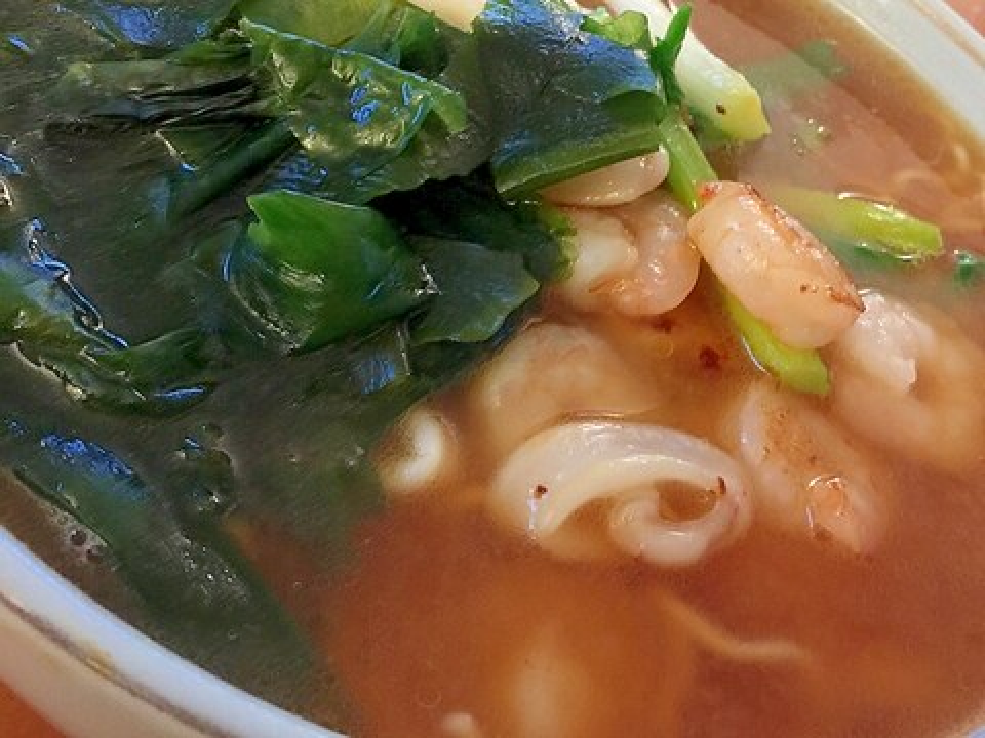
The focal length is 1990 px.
1. Kindly provide the distance between the vegetable stem at pixel (743, 320) and the cooked shrimp at pixel (622, 493).
That's roughly 4.0 centimeters.
2. closest to cam between the green onion at pixel (862, 222) and the cooked shrimp at pixel (622, 493)?
The cooked shrimp is closer to the camera.
3. What does the cooked shrimp at pixel (622, 493) measure lengthwise?
3.9 centimeters or so.
